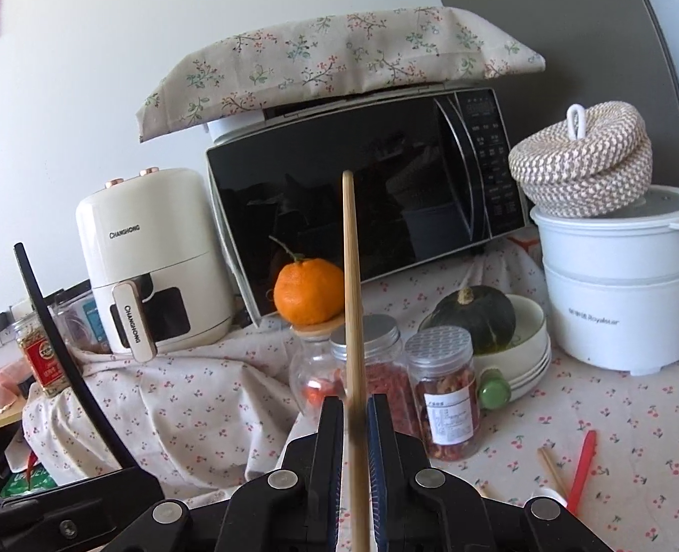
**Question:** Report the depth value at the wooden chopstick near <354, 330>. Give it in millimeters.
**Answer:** Approx. 137mm.

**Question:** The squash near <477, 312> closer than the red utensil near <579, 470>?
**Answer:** No.

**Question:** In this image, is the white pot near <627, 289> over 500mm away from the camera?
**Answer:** No.

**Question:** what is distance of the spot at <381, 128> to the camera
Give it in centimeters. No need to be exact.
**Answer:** Approx. 50cm.

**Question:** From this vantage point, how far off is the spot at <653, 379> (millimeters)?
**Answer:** Approx. 291mm.

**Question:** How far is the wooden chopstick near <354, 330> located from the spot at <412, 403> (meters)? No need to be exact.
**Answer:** Approx. 0.20m.

